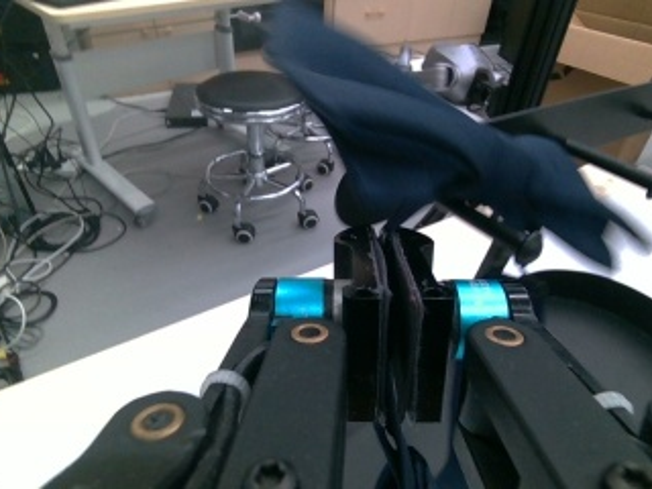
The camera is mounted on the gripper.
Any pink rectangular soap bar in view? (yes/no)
no
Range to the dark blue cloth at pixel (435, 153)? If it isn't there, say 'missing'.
around 0.3 feet
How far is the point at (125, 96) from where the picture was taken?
around 7.3 feet
